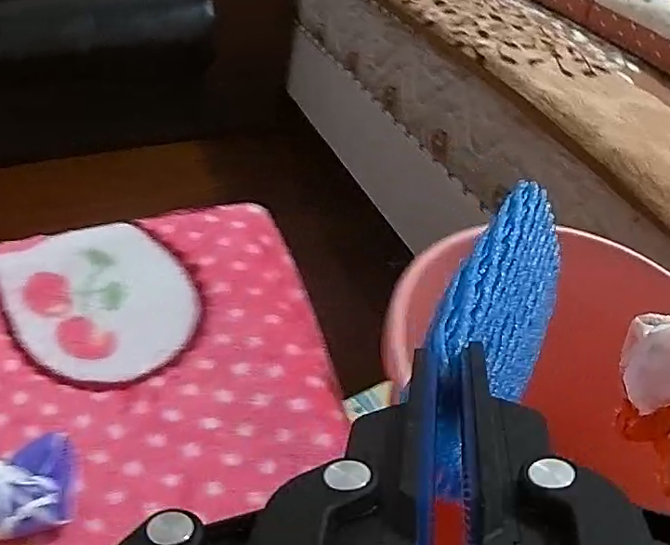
What is the distance between the camera and pixel column 59, row 21?
(A) 0.620 m
(B) 0.976 m
-> B
Quick one: how much further out is the bed located at column 631, row 87 than the pink dotted blanket located at column 213, row 348?
(A) 0.169 m
(B) 0.352 m
-> B
what is distance of the pink bin located at column 587, row 344 to the camera
(A) 0.057 m
(B) 0.107 m
(C) 0.202 m
(D) 0.380 m
-> D
Note to self: check how much farther pixel column 130, row 111 is from the camera than pixel column 570, row 158.
(A) 0.561 m
(B) 0.865 m
(C) 1.335 m
(D) 0.363 m
-> A
Check which of pixel column 132, row 85 and pixel column 72, row 341 is farther from the camera.
(A) pixel column 72, row 341
(B) pixel column 132, row 85
-> B
